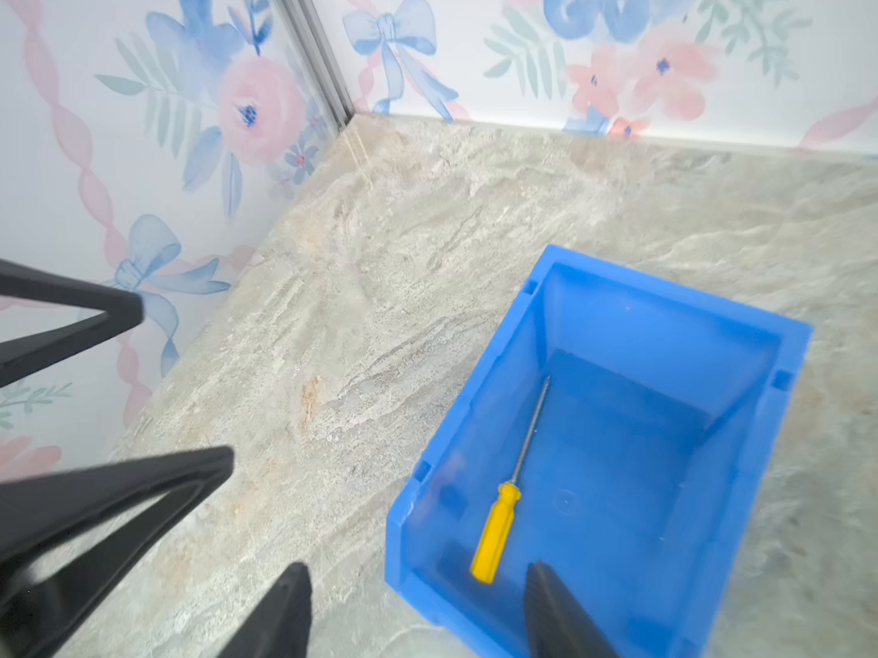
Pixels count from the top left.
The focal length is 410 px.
Which side would I find the screwdriver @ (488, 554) on relative to my fingers, left or right?

Right.

Tell me the along-axis distance from the gripper's tips to the screwdriver. A rough figure will do. Say it as you would aloud.

One hundred fifty millimetres.

